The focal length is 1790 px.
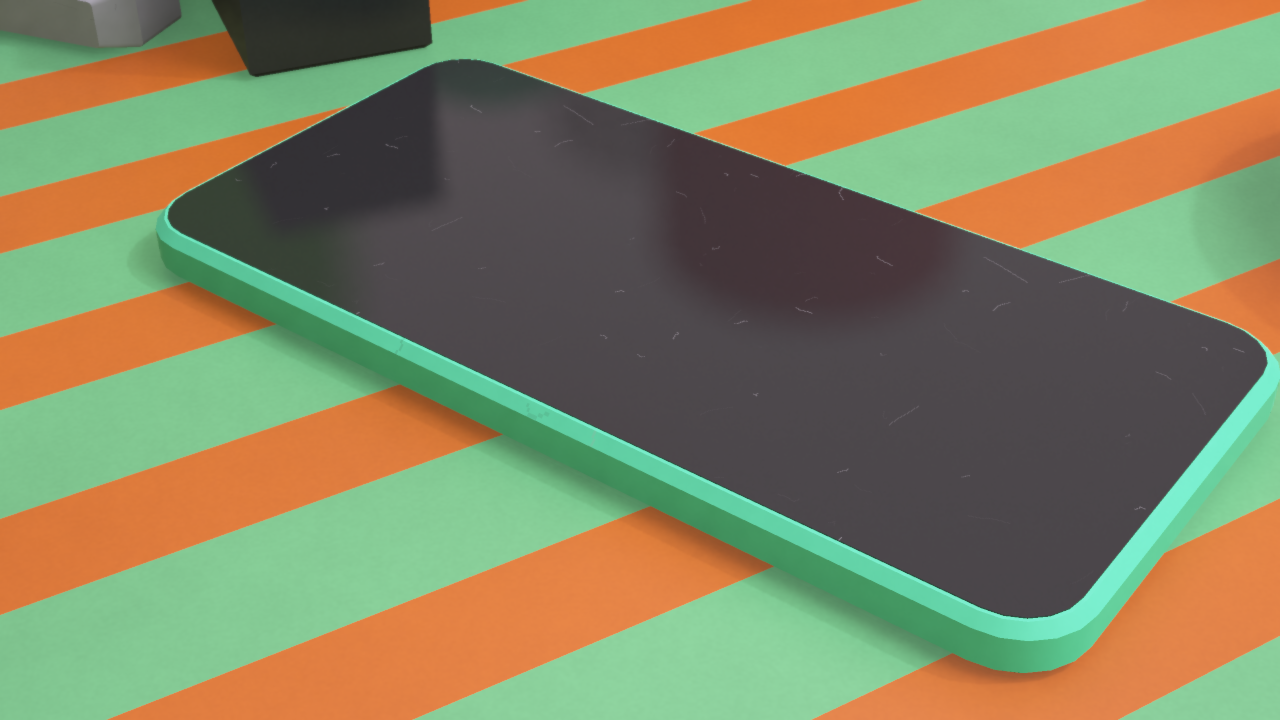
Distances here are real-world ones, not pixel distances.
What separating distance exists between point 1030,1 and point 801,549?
0.587 feet

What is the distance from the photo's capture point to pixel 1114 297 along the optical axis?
25.3cm

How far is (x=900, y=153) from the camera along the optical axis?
304 mm

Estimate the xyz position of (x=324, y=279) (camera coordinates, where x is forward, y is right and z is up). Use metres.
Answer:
(0.257, -0.045, 0.012)

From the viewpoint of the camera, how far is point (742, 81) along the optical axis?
326 mm

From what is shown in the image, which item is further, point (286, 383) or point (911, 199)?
point (911, 199)

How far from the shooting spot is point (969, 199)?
0.29 metres

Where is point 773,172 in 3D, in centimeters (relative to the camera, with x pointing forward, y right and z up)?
(28.2, 2.1, 3.0)

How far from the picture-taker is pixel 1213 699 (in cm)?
20.1

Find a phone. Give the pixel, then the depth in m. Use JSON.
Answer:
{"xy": [748, 349], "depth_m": 0.243}

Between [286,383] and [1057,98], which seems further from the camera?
[1057,98]

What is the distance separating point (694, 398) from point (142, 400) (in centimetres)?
7.7

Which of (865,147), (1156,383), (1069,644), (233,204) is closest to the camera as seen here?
(1069,644)

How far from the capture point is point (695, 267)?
25.9 centimetres

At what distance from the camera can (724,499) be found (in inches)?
8.59

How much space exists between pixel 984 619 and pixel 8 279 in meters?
0.16

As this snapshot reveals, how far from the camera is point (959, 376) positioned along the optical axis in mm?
237
